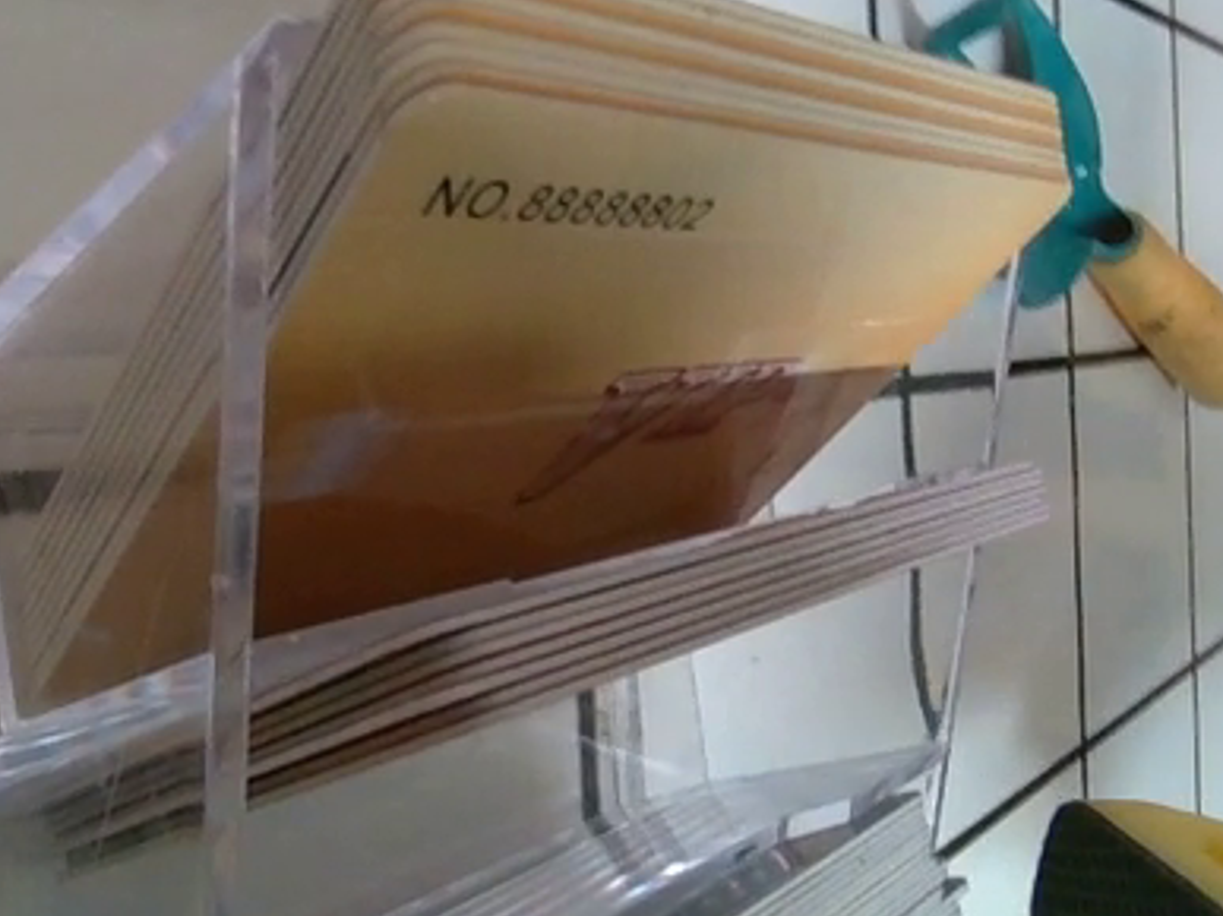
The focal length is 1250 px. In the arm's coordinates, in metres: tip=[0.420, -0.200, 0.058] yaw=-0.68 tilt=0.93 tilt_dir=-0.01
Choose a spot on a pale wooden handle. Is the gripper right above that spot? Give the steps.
Pale wooden handle: at (1167, 301)
Spot straight below the gripper: (133, 757)
Error right in the picture ≈ 0.284 m
Error up in the picture ≈ 0.074 m
Picture right, in the arm's axes = (cos(yaw), sin(yaw)) = (cos(-0.68), sin(-0.68)) = (0.778, -0.629)
Picture up, in the arm's axes = (-sin(yaw), cos(yaw)) = (0.629, 0.778)
Move = error right × picture right + error up × picture up = 0.284 × (0.778, -0.629) + 0.074 × (0.629, 0.778) = (0.267, -0.121) m
Goal = tip + move = (0.420, -0.200) + (0.267, -0.121) = (0.687, -0.321) m
Length of the move = √(0.267² + (-0.121)²) = 0.293 m
Lined up (within 0.02 m)? 0.293 ≥ 0.02, so no
